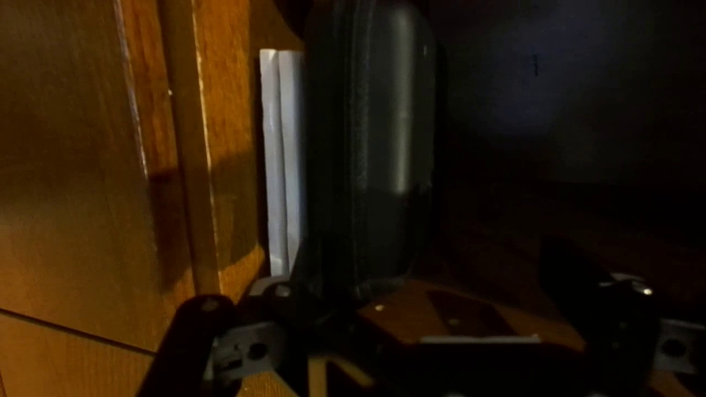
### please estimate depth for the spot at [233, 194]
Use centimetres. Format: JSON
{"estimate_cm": 16.4}

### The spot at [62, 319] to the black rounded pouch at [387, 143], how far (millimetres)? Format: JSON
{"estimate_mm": 160}

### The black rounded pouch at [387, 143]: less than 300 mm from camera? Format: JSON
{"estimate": true}

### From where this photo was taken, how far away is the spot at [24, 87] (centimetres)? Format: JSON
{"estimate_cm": 14.9}

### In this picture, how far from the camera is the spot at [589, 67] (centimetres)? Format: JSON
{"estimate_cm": 41.7}

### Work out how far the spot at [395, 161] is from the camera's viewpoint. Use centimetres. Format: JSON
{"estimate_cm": 15.0}

